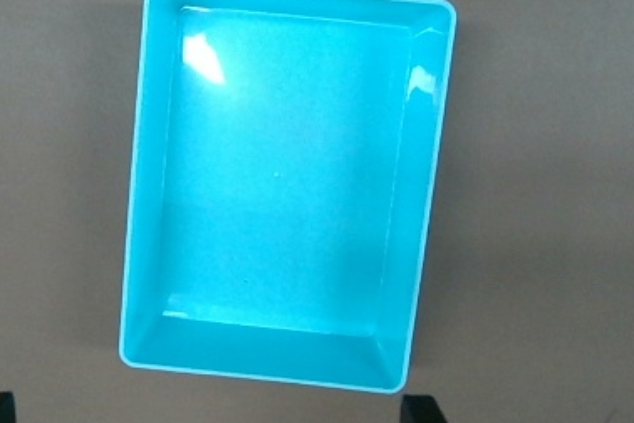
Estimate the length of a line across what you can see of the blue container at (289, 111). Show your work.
True size ≈ 24.6 cm
Edge pixels: (132, 170), (430, 198)
Apparent size = √((430 - 132)² + (198 - 170)²) = 299 px
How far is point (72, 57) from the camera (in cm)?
61.4
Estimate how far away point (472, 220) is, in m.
0.625
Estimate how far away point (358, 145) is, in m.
0.617
